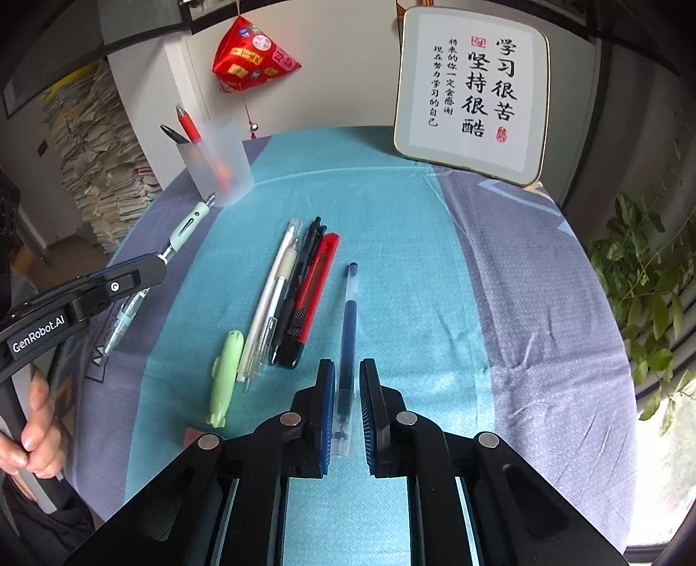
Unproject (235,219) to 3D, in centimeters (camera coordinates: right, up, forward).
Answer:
(-12.1, 8.6, 26.8)

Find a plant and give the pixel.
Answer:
(648, 277)

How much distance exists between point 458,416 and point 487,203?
216mm

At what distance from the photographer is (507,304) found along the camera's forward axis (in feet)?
0.56

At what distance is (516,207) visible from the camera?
0.777 feet

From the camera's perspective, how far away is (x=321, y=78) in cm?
47.1

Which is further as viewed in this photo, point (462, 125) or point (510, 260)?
point (462, 125)

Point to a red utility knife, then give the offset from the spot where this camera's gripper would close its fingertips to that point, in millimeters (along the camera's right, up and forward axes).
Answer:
(316, 287), offset (-23, 44, 64)

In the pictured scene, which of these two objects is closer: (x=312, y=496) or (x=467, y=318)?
(x=312, y=496)

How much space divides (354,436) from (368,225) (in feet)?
0.57

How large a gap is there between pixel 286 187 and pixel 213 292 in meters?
0.15

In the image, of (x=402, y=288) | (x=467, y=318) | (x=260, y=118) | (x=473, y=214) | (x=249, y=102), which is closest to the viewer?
(x=467, y=318)

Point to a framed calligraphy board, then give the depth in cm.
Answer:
(471, 93), 22.6 cm

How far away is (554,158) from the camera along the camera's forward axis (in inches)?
20.31

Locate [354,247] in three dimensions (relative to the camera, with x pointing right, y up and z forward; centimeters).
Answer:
(0.7, 4.2, 22.1)

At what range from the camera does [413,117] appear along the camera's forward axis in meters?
0.27

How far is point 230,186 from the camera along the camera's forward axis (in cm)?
27.4

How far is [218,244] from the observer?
0.25 m

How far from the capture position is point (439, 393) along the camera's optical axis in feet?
0.47

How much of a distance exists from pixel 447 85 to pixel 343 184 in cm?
18.9

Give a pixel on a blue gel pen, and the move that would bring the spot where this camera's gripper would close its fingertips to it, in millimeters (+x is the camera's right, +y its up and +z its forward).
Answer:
[349,322], offset (1, 21, 35)
